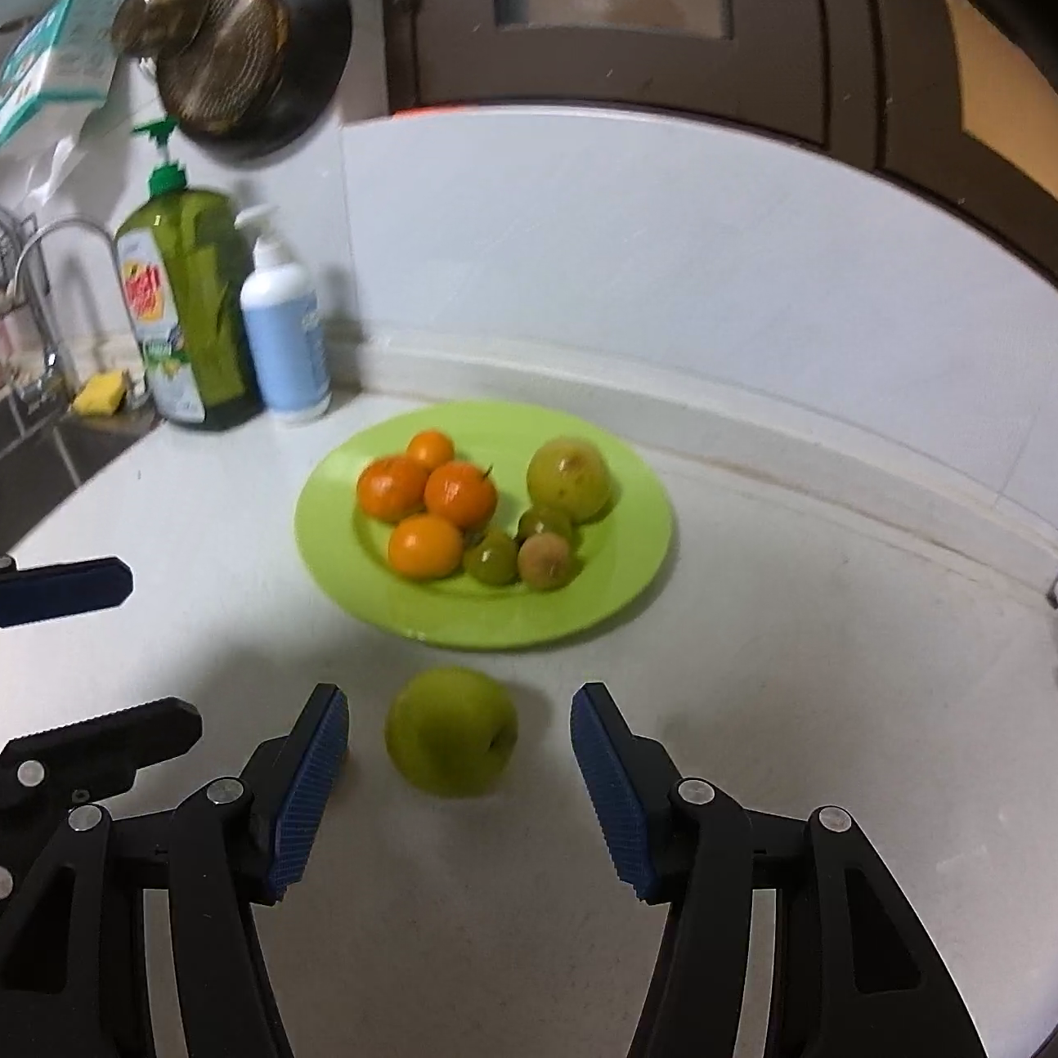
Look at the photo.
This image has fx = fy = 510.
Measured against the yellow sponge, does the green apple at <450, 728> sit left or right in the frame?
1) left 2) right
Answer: 2) right
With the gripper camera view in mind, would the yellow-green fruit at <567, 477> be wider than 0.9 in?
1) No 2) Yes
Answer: 2) Yes
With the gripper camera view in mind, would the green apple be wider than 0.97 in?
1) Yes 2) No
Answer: 1) Yes
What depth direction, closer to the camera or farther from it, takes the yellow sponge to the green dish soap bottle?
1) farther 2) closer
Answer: 2) closer
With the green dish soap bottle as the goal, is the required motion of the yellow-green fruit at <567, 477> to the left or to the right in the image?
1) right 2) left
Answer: 2) left
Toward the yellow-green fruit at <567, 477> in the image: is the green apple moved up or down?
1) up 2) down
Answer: 1) up
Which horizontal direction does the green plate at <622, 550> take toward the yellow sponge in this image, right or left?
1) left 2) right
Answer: 1) left
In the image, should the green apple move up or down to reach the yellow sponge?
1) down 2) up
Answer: 2) up
